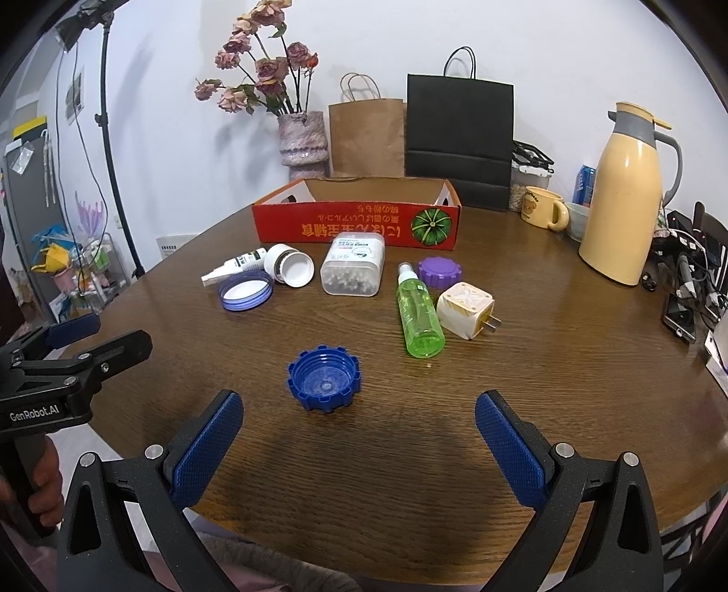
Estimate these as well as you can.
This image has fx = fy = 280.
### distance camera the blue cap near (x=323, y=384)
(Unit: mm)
208 mm

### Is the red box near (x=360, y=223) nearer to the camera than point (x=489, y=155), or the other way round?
the red box near (x=360, y=223)

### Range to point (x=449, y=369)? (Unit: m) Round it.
0.22 m

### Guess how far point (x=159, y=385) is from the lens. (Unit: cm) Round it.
21 cm

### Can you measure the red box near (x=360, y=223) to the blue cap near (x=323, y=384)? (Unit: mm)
264 mm

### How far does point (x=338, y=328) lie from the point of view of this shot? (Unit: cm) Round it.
27 cm

